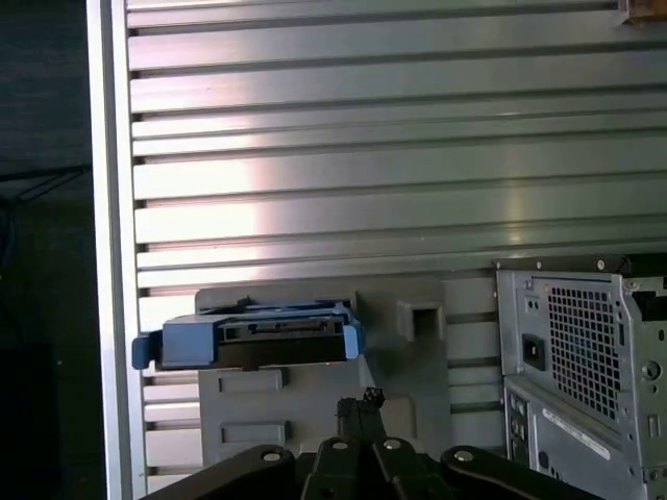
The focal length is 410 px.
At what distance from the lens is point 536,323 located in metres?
0.320

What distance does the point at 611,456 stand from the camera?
215 millimetres

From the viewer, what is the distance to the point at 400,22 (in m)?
0.374

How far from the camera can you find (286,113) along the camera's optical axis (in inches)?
14.67

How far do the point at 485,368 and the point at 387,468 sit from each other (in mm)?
297

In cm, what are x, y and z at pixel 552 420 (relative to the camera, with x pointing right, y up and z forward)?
(14.7, -11.1, 27.4)

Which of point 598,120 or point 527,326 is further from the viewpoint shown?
point 598,120

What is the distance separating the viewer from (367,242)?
14.54 inches

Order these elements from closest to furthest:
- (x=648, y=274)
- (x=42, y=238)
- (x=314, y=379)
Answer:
1. (x=648, y=274)
2. (x=314, y=379)
3. (x=42, y=238)

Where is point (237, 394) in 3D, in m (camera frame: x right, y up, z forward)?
(-0.084, -0.121, 0.356)

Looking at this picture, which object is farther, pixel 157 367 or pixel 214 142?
pixel 214 142

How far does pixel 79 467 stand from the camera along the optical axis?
3.818 ft

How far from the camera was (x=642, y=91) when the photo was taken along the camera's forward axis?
1.223 ft

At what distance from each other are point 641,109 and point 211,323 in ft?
1.363

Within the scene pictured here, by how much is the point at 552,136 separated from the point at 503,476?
14.00 inches

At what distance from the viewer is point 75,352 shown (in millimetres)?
1181

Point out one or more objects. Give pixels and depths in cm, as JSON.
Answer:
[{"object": "disk", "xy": [255, 333], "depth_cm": 21.3}]

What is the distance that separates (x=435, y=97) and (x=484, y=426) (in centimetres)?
29.9
